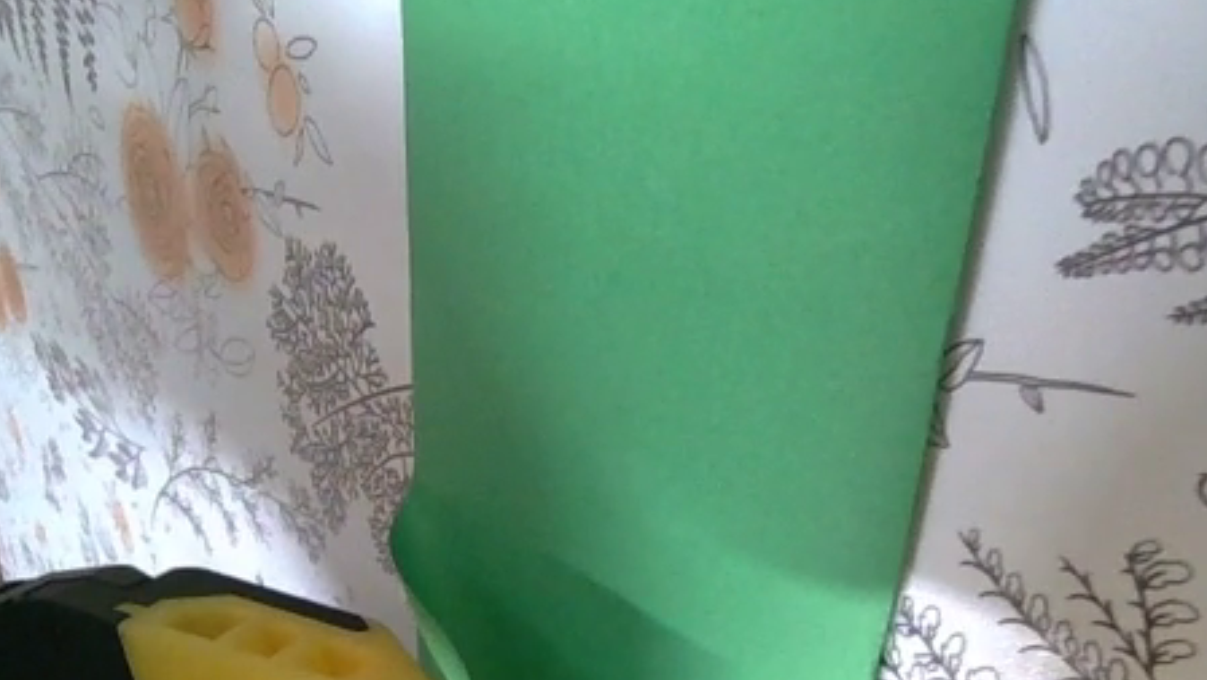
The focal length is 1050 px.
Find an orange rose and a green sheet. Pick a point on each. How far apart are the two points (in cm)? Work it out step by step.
Orange rose: at (154, 181), depth ≈ 23.9 cm
Green sheet: at (702, 71), depth ≈ 11.0 cm
Offset across the image ≈ 12.7 cm
Depth offset = 23.9 - 11.0 = 12.9 cm
Total distance = √(offset across the image² + depth offset²) = √(12.7² + 12.9²) = 18.1 cm
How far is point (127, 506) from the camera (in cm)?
33.0
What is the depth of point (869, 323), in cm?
10.3
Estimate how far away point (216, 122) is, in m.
0.20
